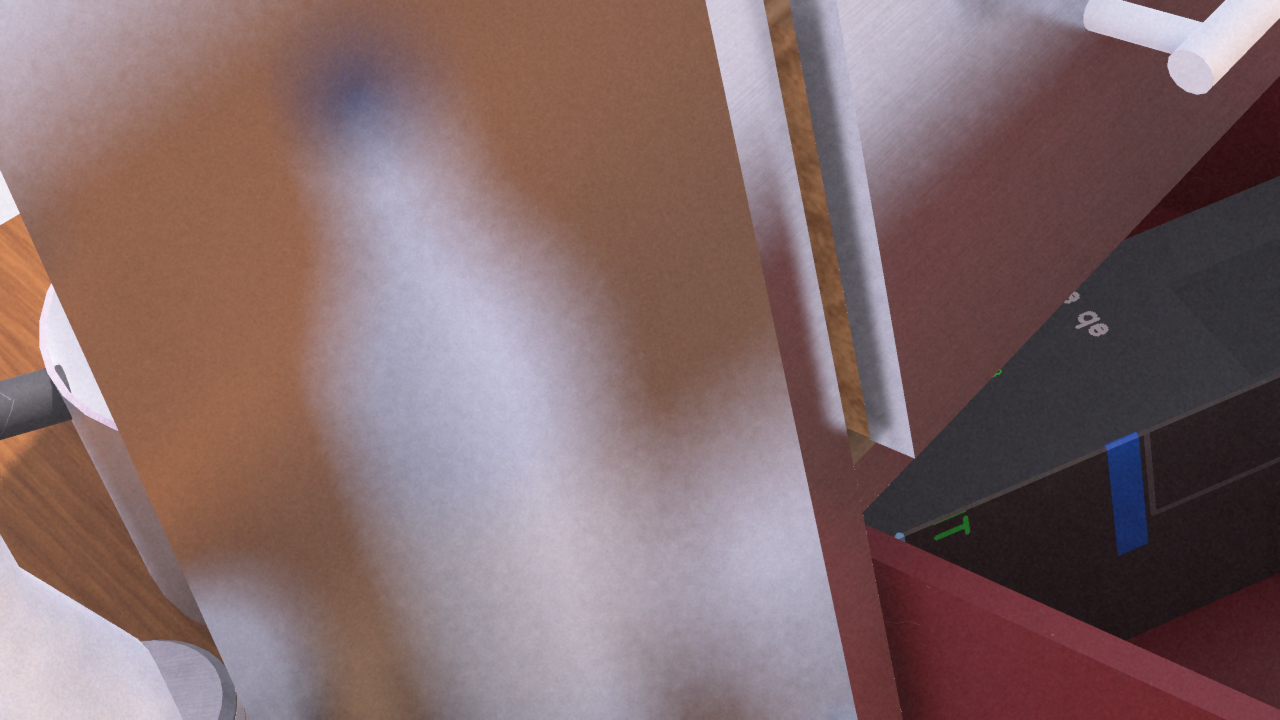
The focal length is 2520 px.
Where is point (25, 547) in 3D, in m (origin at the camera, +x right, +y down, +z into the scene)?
(-0.262, 0.080, 1.071)

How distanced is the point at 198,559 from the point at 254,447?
0.10 metres

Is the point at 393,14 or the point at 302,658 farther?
the point at 302,658

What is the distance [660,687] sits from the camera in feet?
2.13

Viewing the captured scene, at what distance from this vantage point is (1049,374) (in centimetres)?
67.0

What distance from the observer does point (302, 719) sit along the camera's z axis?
0.85 metres

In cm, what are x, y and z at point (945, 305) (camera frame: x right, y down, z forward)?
(6.5, -1.2, 53.5)

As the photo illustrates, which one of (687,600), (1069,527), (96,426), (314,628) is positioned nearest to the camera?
(687,600)

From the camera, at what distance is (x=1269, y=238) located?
0.69 m

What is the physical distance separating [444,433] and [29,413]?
0.37 meters

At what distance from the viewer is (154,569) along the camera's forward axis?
101.5cm

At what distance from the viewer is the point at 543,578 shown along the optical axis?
25.81 inches

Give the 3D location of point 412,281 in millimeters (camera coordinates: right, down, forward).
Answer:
(-54, -19, 602)

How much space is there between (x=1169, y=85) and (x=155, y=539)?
528 mm

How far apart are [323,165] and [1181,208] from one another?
1.114ft

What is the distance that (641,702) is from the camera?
66.3cm

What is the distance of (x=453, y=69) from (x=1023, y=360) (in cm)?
21.3

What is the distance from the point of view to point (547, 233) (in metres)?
0.55

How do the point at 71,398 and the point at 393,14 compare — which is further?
the point at 71,398

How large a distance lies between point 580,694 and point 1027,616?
6.38 inches

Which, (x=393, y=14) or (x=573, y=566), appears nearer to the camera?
(x=393, y=14)

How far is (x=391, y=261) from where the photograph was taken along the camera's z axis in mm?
603

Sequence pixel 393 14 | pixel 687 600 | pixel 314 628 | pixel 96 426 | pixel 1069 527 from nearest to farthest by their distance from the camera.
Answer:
1. pixel 393 14
2. pixel 687 600
3. pixel 1069 527
4. pixel 314 628
5. pixel 96 426
